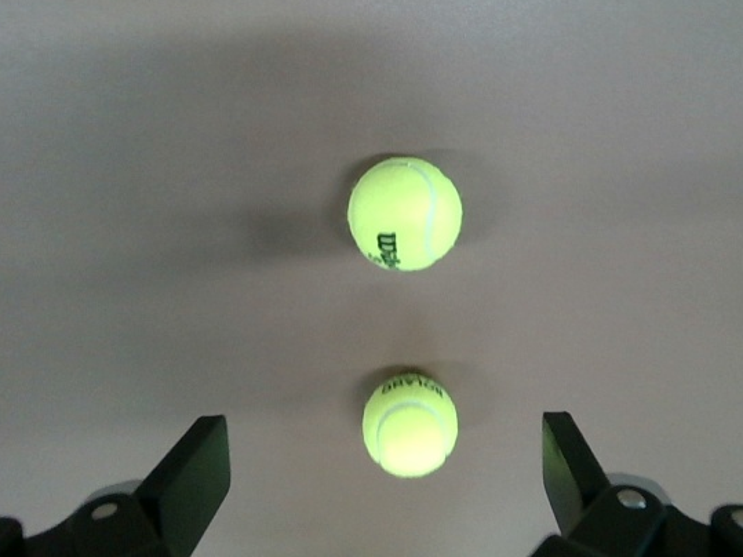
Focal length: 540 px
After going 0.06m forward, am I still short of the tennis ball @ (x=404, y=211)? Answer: yes
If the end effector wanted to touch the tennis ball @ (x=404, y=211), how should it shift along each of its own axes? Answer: right: 0.003m, then up: 0.054m, then forward: 0.135m
